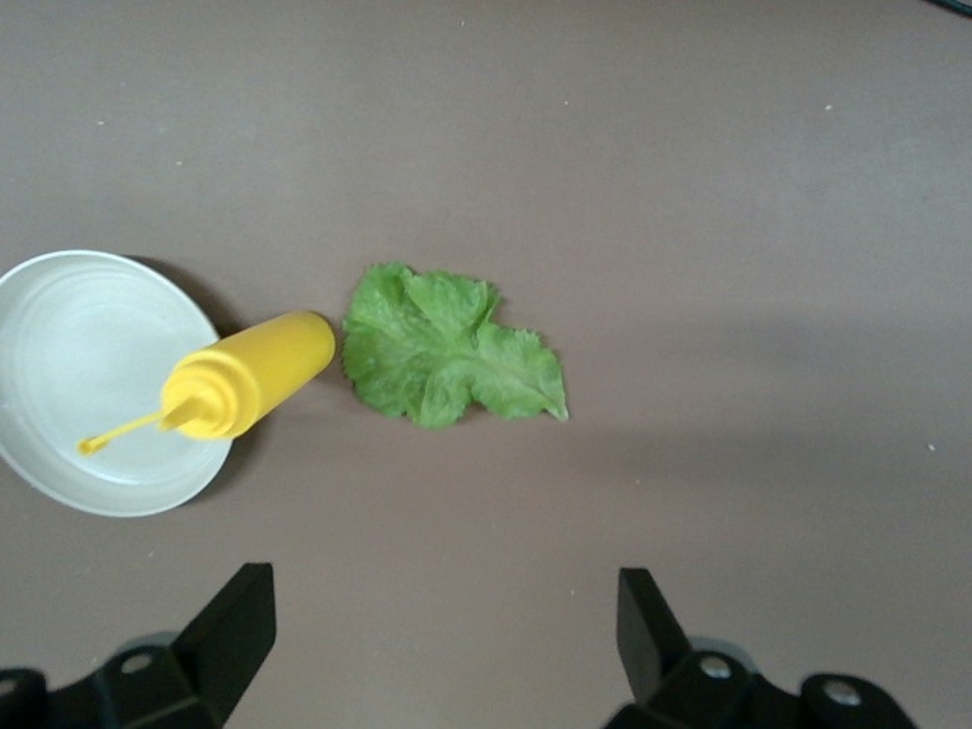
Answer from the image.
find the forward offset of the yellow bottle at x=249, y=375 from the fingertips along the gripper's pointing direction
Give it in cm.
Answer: 13.6 cm
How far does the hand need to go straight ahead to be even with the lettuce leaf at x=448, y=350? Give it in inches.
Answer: 10.0 in
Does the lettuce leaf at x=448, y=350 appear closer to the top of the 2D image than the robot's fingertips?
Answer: Yes
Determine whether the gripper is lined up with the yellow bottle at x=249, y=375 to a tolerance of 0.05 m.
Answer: No
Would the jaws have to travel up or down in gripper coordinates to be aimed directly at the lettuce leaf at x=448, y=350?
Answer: Up
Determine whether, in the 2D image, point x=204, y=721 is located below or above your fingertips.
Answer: Below
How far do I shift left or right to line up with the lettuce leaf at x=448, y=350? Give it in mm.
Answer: 15 mm to the left
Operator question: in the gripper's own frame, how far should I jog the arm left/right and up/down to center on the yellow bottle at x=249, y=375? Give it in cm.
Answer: 10.8 cm to the left / 4.0 cm up
